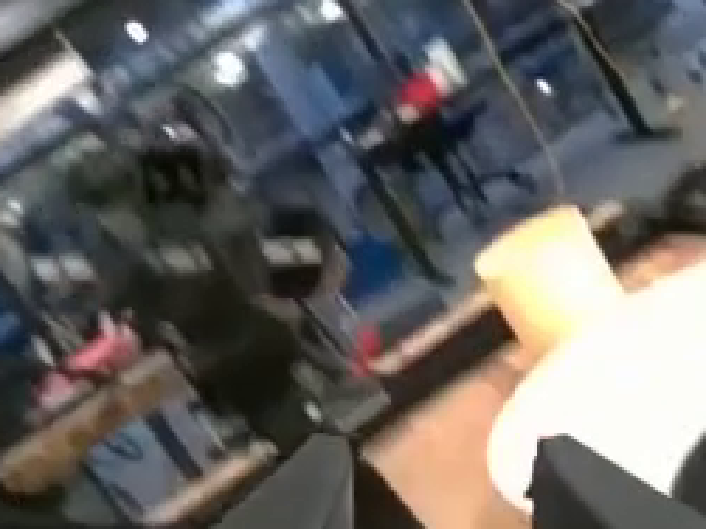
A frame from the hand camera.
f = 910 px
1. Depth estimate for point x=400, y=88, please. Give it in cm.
I'd say 421.7 centimetres.
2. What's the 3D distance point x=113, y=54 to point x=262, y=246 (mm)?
Close to 3598 millimetres.
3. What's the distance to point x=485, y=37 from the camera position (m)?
Roughly 4.268 metres from the viewpoint.
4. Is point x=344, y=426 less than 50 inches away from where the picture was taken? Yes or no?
Yes
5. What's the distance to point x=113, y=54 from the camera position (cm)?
I'd estimate 394.7 centimetres.
